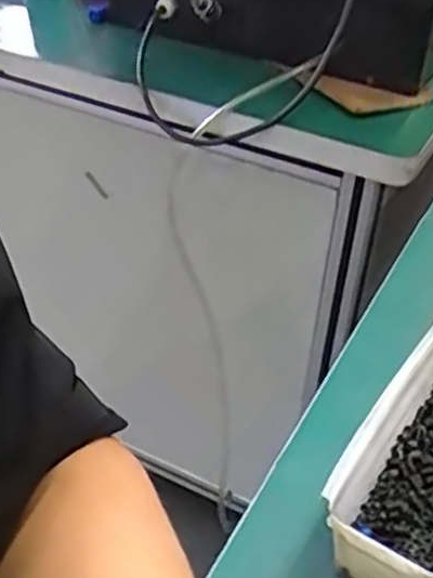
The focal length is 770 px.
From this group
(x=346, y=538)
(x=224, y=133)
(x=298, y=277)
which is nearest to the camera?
(x=346, y=538)

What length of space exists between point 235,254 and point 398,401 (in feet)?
1.473

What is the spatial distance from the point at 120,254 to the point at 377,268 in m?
0.309

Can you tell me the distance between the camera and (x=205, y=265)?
0.873 meters

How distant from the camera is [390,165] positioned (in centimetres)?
71.8

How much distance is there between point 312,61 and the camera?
814 mm

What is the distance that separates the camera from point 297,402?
89.0 cm

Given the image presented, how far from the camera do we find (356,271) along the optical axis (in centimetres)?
87.1

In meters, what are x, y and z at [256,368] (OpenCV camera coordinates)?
(0.046, 0.092, 0.887)

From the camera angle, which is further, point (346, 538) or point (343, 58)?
point (343, 58)

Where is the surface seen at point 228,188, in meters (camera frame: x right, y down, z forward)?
(0.014, -0.109, 0.849)

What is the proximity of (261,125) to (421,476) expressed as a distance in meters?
0.446

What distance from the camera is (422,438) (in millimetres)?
434

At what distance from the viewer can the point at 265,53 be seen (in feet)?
2.855

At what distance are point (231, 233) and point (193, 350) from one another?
15.7 centimetres

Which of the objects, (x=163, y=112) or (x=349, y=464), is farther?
(x=163, y=112)

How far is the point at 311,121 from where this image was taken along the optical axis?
2.528ft

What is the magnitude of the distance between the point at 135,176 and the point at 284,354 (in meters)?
0.266

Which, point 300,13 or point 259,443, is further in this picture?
point 259,443

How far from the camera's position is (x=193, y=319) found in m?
0.906

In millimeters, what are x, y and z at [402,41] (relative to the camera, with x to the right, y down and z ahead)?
(195, -260, 817)

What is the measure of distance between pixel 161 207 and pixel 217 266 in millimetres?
92

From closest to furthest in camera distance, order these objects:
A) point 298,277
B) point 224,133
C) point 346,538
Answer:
1. point 346,538
2. point 224,133
3. point 298,277
